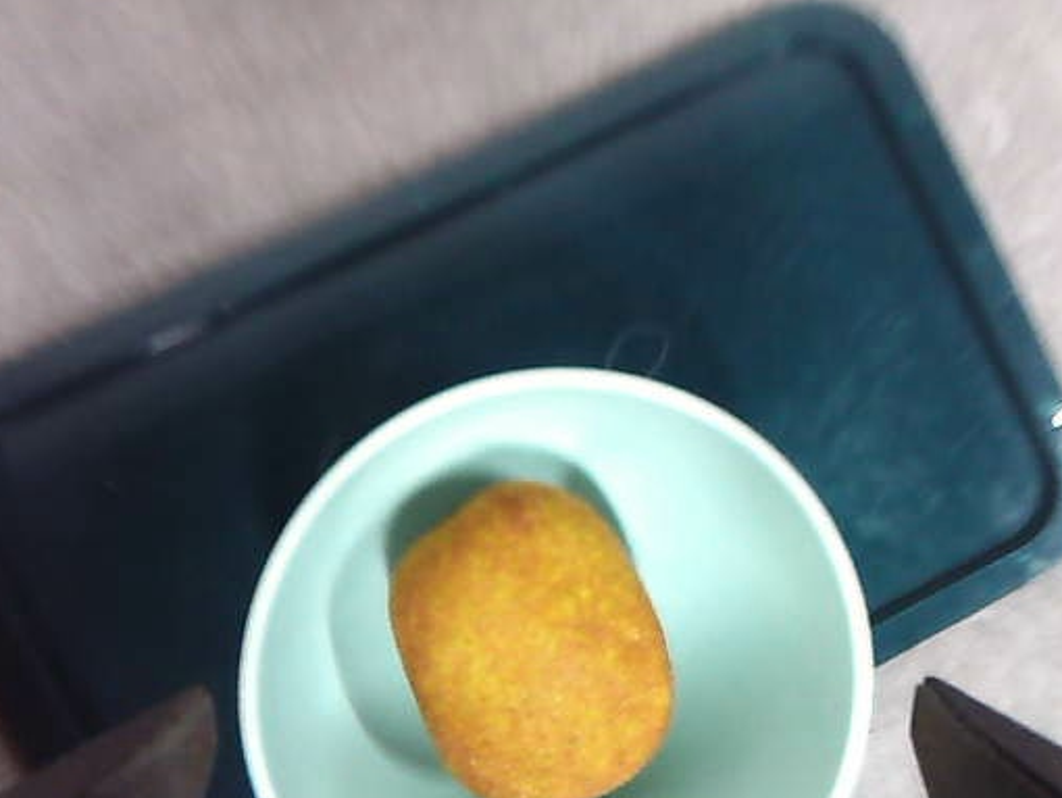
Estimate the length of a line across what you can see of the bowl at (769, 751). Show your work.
Actual span: about 12.7 cm
Edge pixels: (240, 675), (871, 675)
Span in pixels = 871 - 240 = 631 px
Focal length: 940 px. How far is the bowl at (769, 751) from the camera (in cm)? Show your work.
Depth = focal length * actual span / span in pixels = 940 * 12.7 / 631 = 18.9 cm
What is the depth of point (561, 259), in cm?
24.1
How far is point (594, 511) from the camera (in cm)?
22.6
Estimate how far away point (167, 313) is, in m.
0.228
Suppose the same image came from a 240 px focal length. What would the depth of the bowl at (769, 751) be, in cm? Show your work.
Depth = focal length * actual span / span in pixels = 240 * 12.7 / 631 = 4.8 cm
